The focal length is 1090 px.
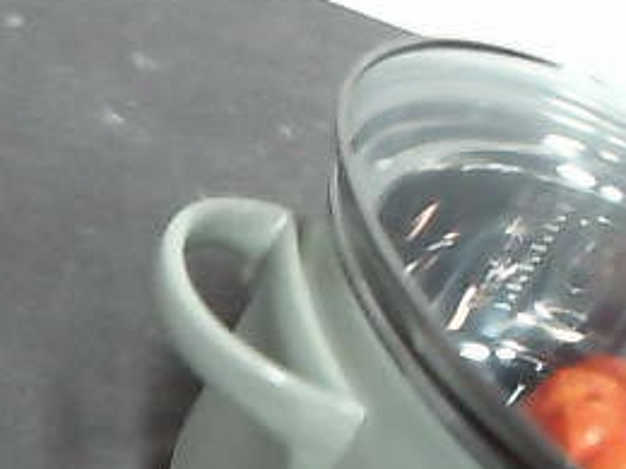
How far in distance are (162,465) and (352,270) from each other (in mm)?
153

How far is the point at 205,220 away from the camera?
10.21 inches

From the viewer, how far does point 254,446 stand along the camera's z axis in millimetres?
255

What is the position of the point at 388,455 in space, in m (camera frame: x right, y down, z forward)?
(0.015, 0.044, 0.215)

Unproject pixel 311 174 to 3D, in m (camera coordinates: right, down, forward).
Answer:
(0.000, -0.030, 0.562)

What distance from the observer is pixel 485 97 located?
34.8 cm

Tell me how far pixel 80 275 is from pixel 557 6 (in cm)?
54.3

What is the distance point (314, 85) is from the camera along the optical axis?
0.654m

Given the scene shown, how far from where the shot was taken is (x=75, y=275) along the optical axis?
42.3 centimetres

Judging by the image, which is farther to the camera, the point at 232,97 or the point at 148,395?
the point at 232,97

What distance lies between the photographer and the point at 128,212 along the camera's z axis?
1.548 feet

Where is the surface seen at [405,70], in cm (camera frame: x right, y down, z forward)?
(2.7, -4.8, 32.5)

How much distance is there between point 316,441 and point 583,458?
8.9cm

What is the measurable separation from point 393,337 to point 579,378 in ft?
0.346

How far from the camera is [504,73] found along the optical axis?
0.355 meters

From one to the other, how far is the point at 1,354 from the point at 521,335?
17.4cm

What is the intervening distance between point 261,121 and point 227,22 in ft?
0.380

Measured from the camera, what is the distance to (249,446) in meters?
0.258

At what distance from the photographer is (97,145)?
0.506 meters
